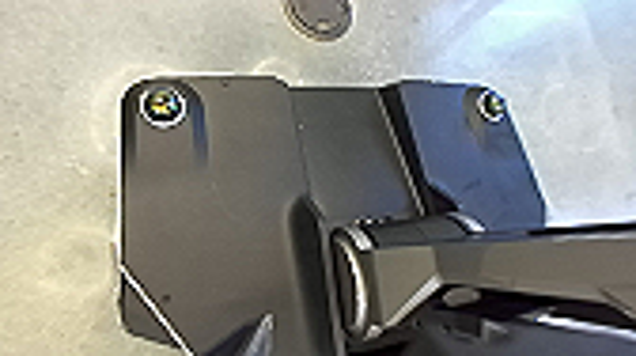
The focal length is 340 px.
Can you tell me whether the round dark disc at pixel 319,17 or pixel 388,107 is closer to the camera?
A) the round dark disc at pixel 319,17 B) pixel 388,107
B
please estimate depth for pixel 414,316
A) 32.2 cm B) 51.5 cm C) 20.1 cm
A
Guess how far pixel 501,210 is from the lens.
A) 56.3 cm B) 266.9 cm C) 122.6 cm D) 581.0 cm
A
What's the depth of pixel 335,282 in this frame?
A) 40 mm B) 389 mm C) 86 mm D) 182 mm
B
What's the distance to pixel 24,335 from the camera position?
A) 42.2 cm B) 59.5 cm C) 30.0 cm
B
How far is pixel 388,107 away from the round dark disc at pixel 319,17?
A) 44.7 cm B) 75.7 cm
A
